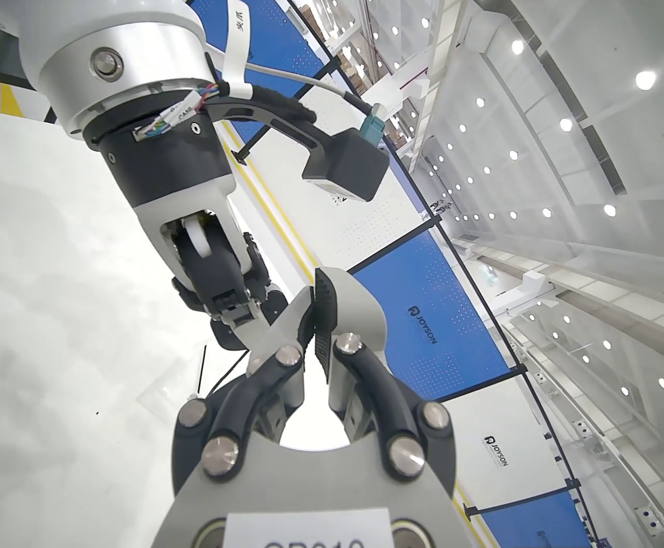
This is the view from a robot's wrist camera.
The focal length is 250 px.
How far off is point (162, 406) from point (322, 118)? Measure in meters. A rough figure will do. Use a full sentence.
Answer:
The distance from point (322, 118) to point (162, 406) is 1.5 metres.
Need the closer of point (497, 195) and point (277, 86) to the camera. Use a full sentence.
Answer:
In the comparison between point (497, 195) and point (277, 86), the closer to the camera is point (277, 86).
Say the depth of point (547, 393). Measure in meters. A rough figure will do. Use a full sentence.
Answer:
The depth of point (547, 393) is 3.9 metres.
